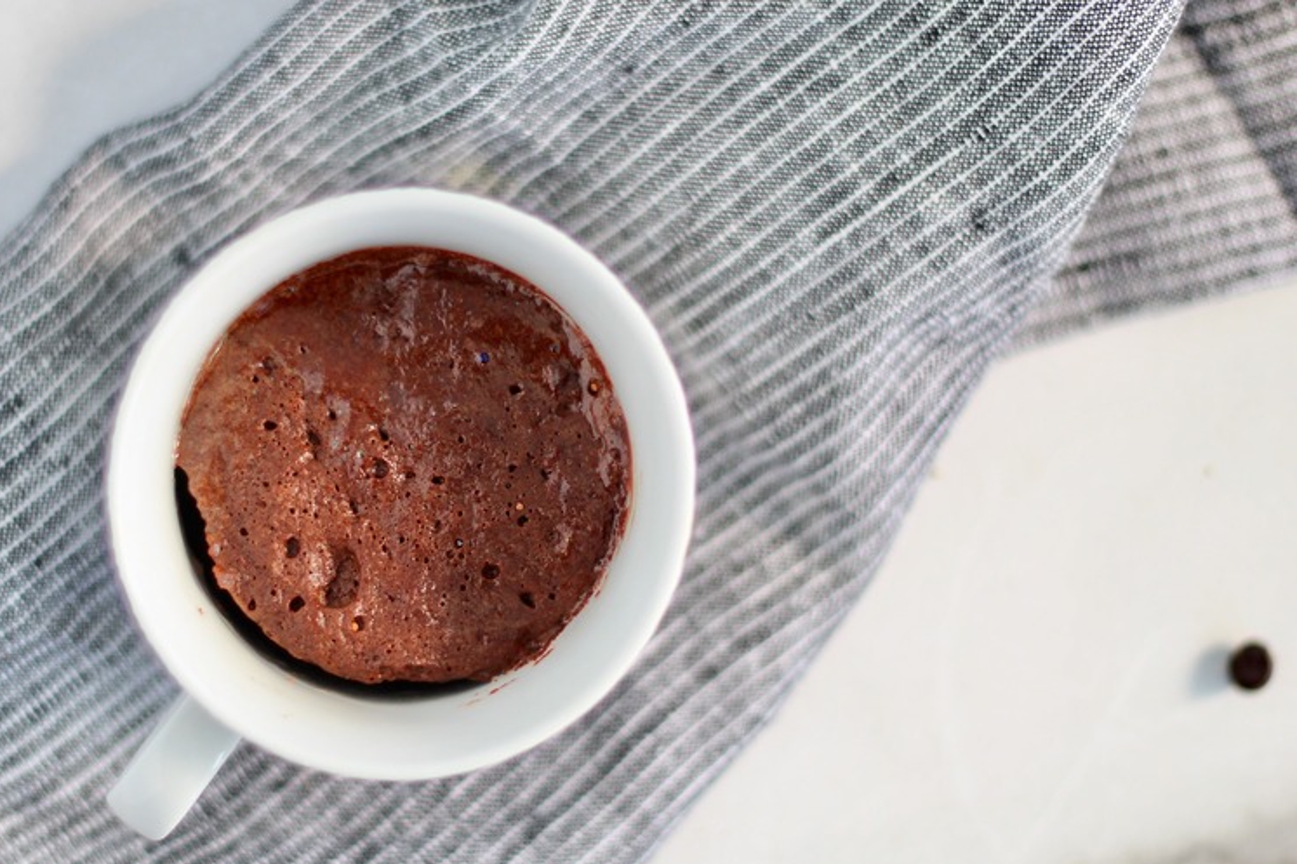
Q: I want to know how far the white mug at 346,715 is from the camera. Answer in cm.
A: approximately 31 centimeters
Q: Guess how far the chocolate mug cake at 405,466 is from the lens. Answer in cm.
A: approximately 32 centimeters
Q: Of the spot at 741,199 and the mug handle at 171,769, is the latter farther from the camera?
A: no
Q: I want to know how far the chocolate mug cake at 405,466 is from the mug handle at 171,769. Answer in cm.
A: approximately 6 centimeters
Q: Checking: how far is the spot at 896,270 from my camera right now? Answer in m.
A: approximately 0.35 meters
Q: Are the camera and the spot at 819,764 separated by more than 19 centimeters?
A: yes
